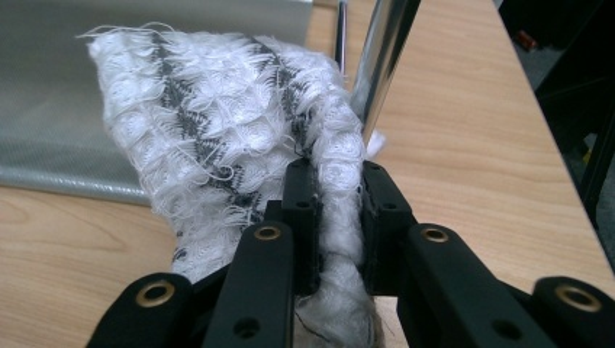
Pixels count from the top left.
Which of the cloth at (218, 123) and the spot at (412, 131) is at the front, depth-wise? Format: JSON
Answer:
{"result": "cloth at (218, 123)"}
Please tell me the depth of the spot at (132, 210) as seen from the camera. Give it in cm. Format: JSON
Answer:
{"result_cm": 15.1}
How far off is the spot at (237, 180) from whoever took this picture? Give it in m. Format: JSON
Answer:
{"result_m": 0.101}
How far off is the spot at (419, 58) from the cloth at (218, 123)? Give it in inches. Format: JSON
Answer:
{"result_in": 8.9}
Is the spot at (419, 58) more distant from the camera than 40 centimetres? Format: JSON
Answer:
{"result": false}
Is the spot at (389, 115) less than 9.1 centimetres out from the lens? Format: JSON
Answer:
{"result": false}
